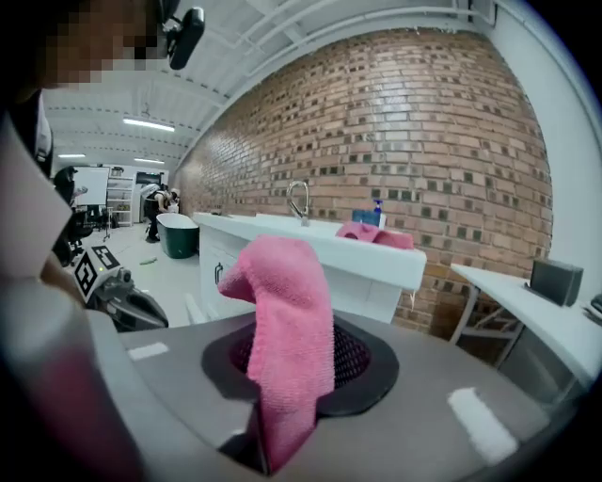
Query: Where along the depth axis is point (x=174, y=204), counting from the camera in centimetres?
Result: 299.7 centimetres
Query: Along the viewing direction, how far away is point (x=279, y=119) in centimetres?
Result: 97.8 centimetres
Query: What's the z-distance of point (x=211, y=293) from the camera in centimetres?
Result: 71.8 centimetres
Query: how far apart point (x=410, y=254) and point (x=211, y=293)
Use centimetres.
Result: 92.5 centimetres
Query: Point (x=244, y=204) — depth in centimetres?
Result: 128.4 centimetres
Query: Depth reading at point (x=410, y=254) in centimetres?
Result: 16.5 centimetres
